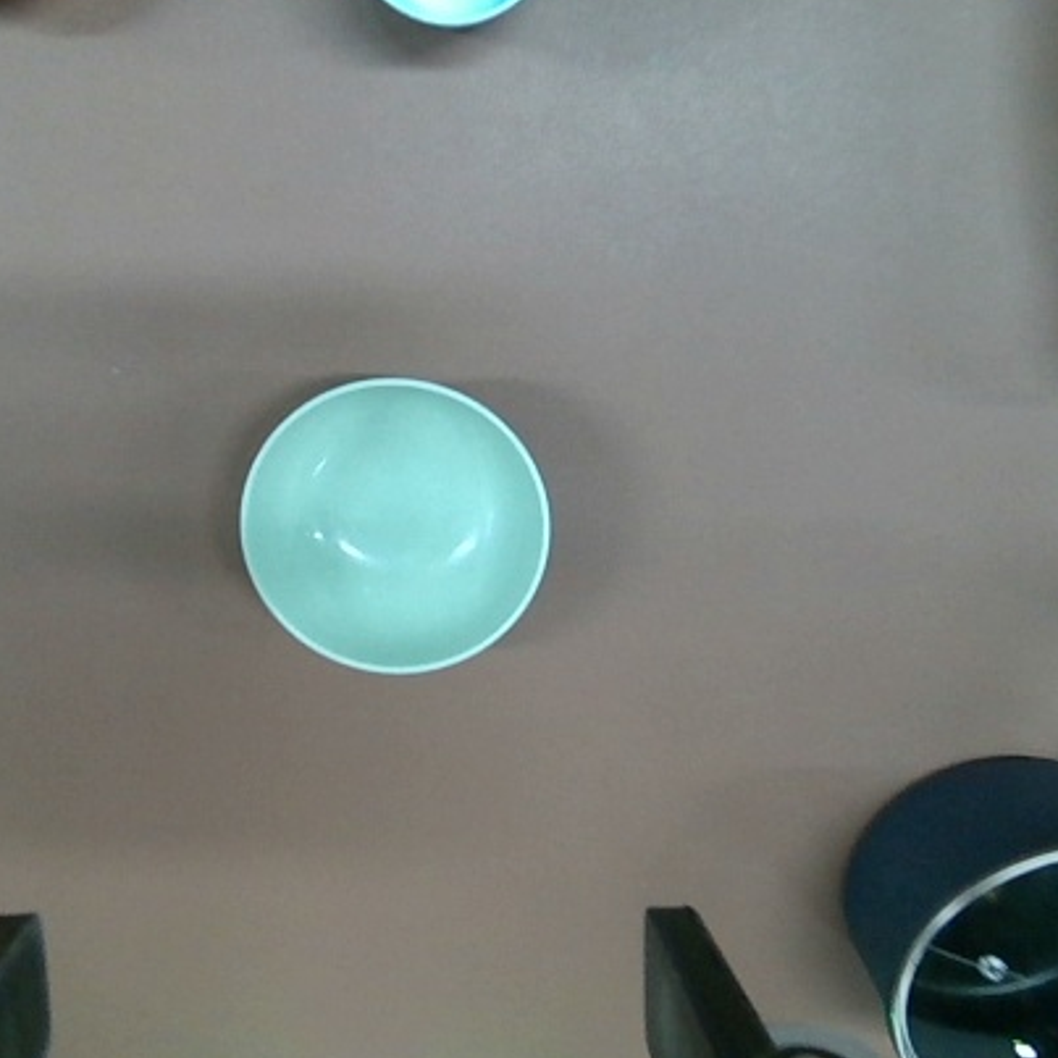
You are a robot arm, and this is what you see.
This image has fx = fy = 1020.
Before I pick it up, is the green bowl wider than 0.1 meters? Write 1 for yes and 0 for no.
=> 1
